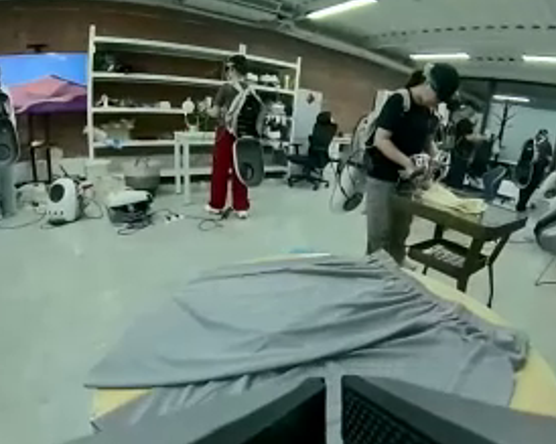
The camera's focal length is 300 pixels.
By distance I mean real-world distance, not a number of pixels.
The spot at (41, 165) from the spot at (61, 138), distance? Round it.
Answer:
Best guess: 43 centimeters.
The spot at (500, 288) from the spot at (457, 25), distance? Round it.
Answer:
Best guess: 419 centimeters.
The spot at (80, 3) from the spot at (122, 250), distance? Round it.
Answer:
Best guess: 359 centimeters.
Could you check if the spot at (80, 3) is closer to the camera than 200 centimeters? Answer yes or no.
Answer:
No
